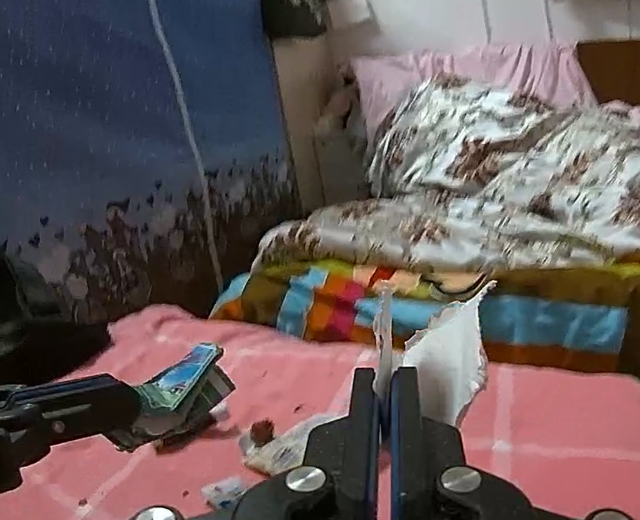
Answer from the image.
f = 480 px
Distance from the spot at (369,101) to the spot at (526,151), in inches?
46.6
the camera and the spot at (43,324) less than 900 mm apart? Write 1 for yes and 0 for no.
1
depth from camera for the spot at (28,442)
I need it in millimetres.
126
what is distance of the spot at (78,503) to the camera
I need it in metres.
0.232
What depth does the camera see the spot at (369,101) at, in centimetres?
220.7
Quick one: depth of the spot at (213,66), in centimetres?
154.5
